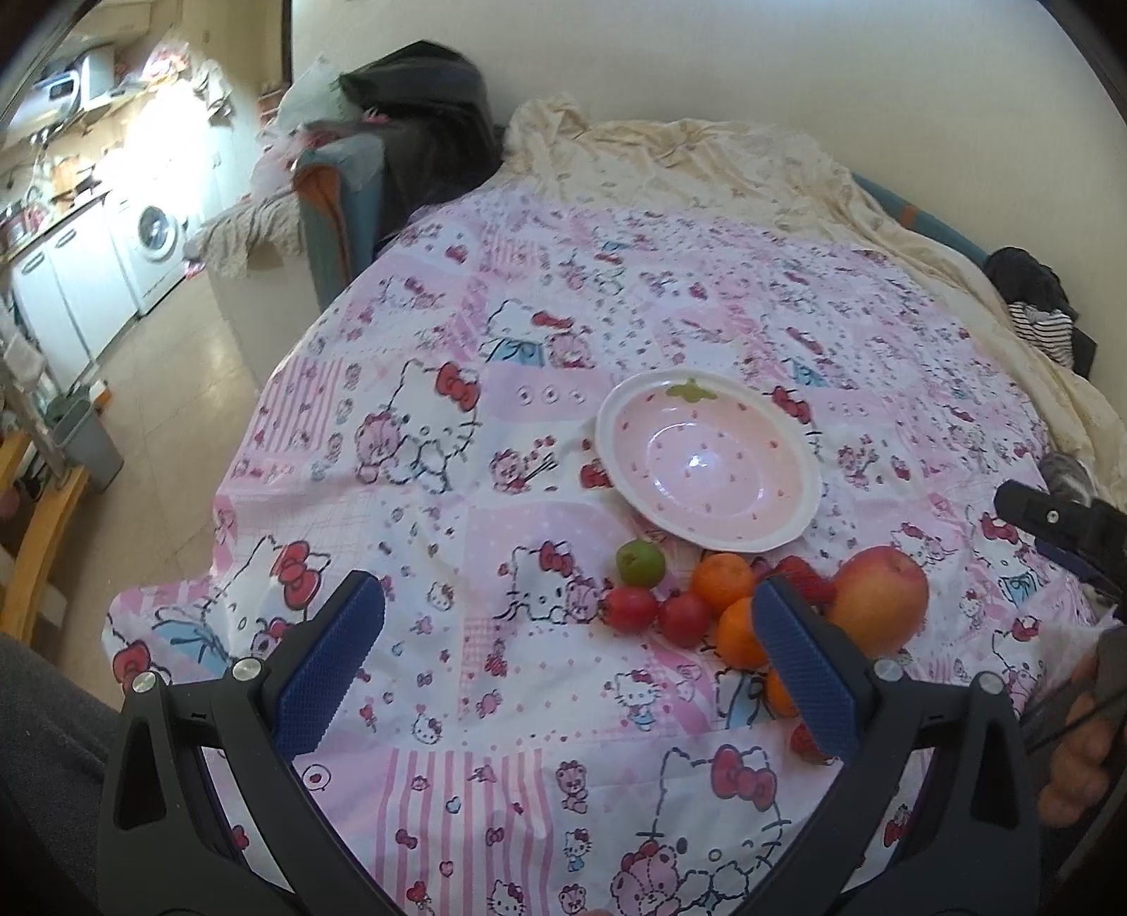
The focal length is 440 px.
Operator: Shove the green fruit near x=639, y=561 away from the red apple: does it go left or right in this picture?
[A] right
[B] left
Robot: [B] left
Operator: If the camera pans steadily, which direction, left or right, makes the red apple drop out of view soonest?
[A] right
[B] left
Robot: [B] left
